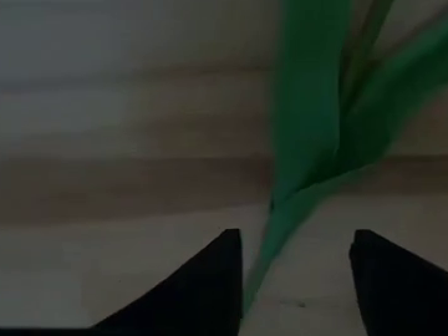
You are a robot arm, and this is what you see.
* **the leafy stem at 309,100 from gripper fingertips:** 0.039 m
